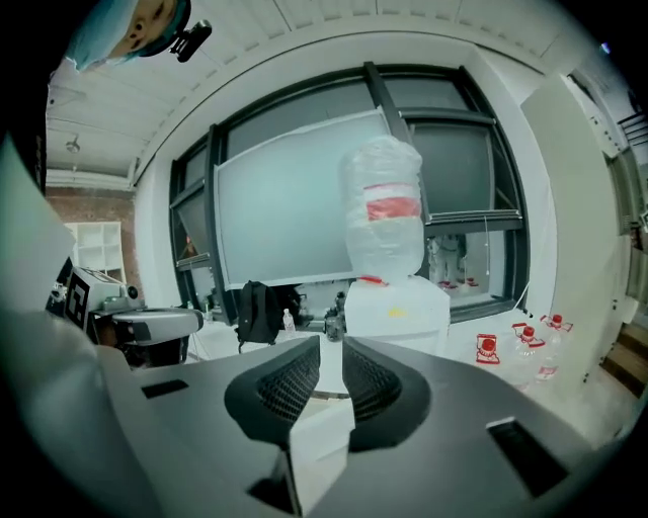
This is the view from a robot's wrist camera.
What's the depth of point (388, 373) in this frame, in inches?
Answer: Its depth is about 2.8 inches.
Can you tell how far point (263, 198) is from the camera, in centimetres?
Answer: About 127.3 centimetres.
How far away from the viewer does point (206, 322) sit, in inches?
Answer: Point (206, 322) sits about 61.5 inches away.
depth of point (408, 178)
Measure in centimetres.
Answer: I'd estimate 41.3 centimetres.
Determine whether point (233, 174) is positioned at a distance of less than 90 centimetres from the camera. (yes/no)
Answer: no
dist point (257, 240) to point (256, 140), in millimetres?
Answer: The distance is about 1087 millimetres.
